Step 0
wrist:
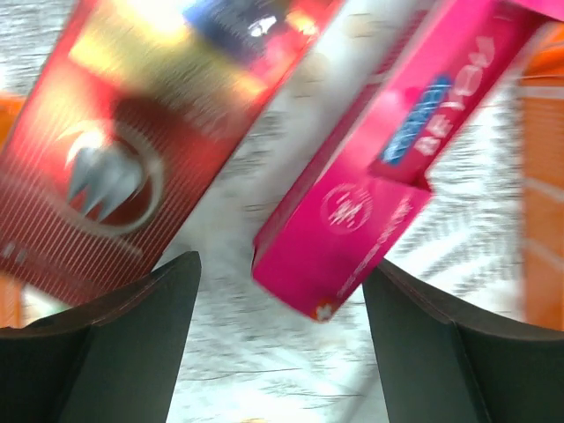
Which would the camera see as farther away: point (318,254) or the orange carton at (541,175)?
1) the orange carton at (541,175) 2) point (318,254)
1)

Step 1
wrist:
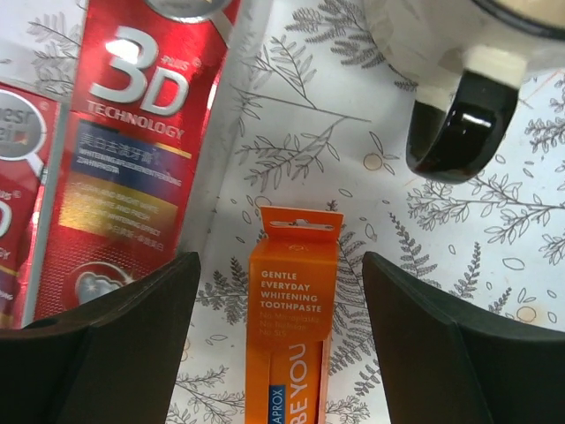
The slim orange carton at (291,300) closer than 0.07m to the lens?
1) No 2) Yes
1)

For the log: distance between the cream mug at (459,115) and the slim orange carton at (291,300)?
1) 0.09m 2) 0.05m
1)

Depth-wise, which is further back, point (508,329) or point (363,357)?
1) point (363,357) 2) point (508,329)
1)

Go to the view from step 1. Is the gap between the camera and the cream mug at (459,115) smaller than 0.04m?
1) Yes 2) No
2)

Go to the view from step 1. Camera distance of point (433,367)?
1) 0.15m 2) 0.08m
2)

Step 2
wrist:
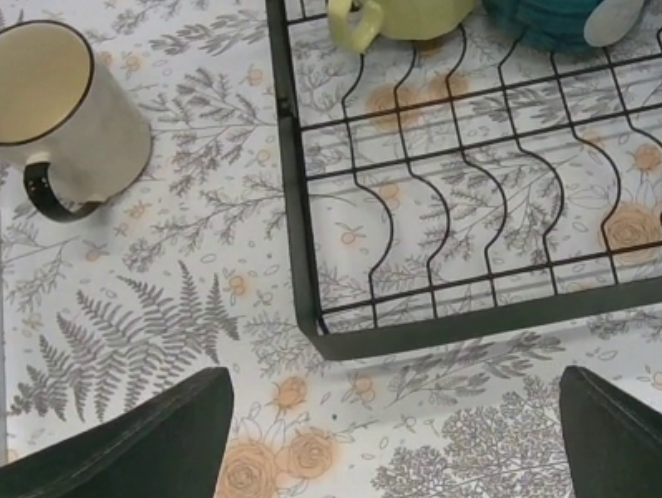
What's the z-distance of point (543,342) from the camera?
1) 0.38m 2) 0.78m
1)

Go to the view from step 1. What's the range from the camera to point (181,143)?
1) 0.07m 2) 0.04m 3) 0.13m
3)

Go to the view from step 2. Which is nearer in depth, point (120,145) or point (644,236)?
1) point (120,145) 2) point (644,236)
2)

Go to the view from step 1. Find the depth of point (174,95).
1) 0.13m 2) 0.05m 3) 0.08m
1)

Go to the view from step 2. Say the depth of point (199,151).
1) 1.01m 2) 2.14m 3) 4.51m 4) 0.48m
4)

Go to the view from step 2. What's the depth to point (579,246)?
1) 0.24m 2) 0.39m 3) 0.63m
2)

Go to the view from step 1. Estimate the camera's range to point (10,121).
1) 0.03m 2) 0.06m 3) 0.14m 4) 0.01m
3)

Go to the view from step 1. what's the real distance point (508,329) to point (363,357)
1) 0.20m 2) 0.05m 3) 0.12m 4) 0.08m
3)

